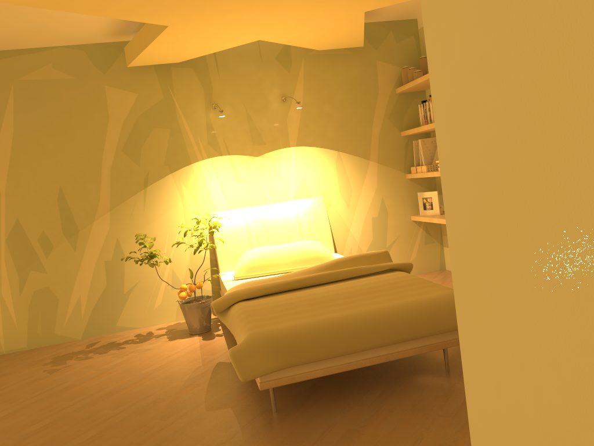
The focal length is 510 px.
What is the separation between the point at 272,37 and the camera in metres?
3.87

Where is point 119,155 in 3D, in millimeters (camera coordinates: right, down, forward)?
(-1485, -565, 4298)

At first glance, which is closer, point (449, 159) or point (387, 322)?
point (449, 159)

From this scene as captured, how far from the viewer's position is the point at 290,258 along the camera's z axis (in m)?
3.94

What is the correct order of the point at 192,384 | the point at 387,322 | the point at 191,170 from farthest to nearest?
the point at 191,170
the point at 192,384
the point at 387,322

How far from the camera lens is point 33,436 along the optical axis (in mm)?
2555

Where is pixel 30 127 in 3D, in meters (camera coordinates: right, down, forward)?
(-2.14, -0.77, 4.14)

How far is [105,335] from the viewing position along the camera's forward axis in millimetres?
4318

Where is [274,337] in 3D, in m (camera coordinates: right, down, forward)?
(-0.10, 0.51, 2.28)

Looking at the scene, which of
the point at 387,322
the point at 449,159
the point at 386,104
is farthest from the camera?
the point at 386,104

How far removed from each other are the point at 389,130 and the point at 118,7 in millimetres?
2725

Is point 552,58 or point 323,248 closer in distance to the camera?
point 552,58

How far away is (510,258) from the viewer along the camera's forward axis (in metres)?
0.67

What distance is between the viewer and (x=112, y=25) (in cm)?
384

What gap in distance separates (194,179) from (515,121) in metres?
4.01

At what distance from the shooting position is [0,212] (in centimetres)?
412

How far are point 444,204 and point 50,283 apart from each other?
4.14 metres

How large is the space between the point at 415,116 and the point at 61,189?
320cm

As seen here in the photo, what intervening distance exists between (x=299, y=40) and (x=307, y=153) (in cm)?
101

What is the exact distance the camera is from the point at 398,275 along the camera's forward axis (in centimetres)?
309

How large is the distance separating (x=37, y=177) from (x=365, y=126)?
2.85m

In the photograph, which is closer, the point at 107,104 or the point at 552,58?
the point at 552,58

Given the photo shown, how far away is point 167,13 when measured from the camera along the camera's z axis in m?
3.04
